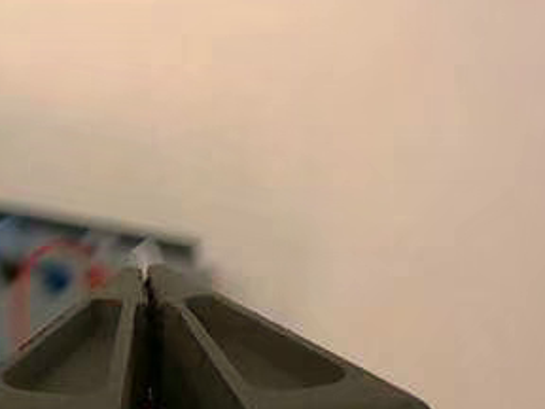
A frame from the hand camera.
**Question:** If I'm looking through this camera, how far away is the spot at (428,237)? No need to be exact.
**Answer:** 47 cm

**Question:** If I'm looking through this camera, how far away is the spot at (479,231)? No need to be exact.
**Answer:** 47 cm

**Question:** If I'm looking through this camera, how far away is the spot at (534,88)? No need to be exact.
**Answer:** 50 cm

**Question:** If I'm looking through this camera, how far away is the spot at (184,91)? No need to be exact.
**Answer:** 49 cm

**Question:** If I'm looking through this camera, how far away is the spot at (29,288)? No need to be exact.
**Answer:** 36 cm

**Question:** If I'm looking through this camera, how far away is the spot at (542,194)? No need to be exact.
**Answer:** 48 cm

